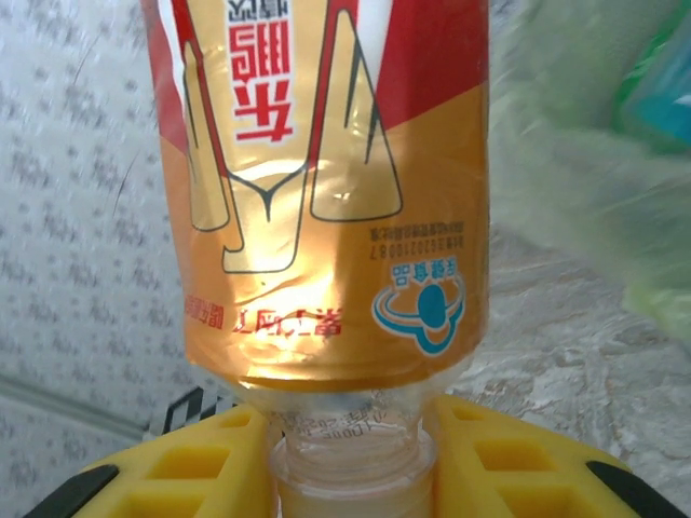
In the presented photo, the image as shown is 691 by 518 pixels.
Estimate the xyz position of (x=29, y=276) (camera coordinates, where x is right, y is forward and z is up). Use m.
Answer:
(-0.461, 0.606, -0.025)

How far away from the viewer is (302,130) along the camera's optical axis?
0.065 m

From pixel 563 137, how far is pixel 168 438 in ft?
0.579

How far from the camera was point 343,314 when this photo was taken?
0.217ft

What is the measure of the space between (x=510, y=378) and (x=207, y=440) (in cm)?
41.2

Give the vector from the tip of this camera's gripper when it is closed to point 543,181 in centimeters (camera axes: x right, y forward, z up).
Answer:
(8.6, 9.3, 7.0)

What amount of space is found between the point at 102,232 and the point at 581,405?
1.958 ft

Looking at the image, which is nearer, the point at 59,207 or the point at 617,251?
the point at 617,251

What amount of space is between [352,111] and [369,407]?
4.8 centimetres

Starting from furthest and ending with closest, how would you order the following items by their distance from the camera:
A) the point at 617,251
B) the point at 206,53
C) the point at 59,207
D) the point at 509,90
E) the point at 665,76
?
the point at 59,207 > the point at 665,76 > the point at 509,90 > the point at 617,251 > the point at 206,53

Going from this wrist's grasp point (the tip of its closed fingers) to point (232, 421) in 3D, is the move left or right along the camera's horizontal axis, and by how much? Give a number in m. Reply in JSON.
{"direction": "left", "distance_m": 0.023}

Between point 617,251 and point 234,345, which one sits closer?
point 234,345

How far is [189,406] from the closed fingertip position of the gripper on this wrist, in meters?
0.705

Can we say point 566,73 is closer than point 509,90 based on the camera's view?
No

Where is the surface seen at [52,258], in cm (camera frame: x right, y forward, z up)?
(-41.4, 58.7, 0.1)

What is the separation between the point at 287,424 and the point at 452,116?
0.060m

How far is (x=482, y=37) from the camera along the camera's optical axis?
0.072 m

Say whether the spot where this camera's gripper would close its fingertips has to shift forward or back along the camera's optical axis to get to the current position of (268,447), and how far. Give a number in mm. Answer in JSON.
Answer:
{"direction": "back", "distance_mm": 21}

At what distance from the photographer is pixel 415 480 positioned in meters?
0.074

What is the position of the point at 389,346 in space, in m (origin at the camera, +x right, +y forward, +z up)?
(0.007, 0.068, -0.014)

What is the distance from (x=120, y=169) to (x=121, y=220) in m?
0.078

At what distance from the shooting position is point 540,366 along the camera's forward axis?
0.413 m

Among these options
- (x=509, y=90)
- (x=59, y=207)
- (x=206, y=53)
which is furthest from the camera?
(x=59, y=207)

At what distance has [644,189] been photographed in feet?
0.485

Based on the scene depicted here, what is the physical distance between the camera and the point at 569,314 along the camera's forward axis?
423 mm

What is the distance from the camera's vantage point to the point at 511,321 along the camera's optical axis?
1.515ft

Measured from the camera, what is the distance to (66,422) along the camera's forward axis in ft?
2.609
